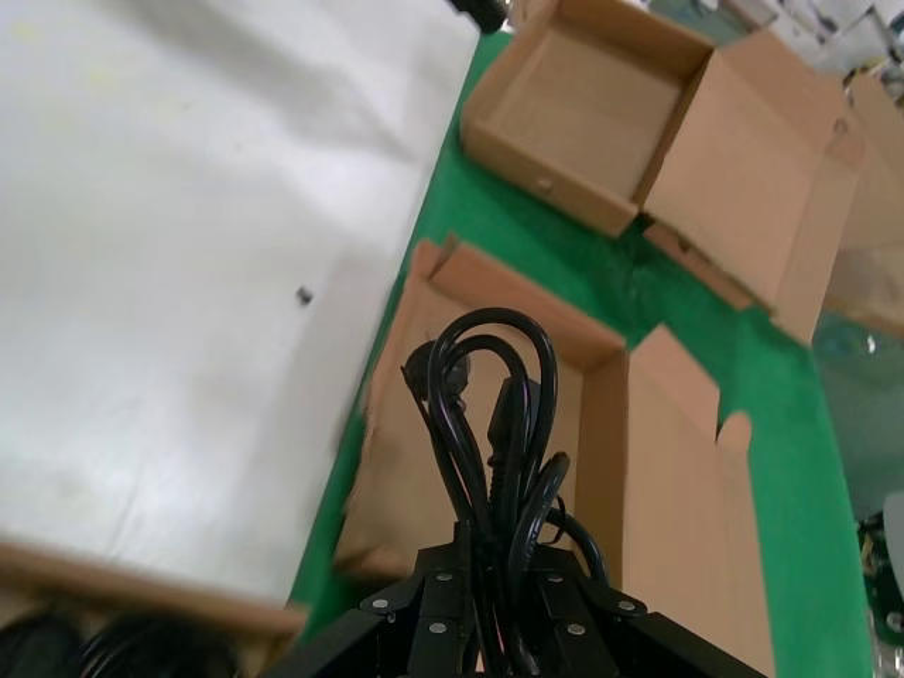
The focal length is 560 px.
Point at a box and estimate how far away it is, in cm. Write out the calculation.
Location: (610, 112)
Opposite edges: (513, 39), (845, 219)
Apparent size = √((845 − 513)² + (219 − 39)²) = 378 px
True size ≈ 41.3 cm
Distance = focal length × true size ÷ apparent size = 560 × 41.3 ÷ 378 = 61.2 cm
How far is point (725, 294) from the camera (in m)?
0.715
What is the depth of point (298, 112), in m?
0.486
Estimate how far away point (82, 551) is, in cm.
27.6
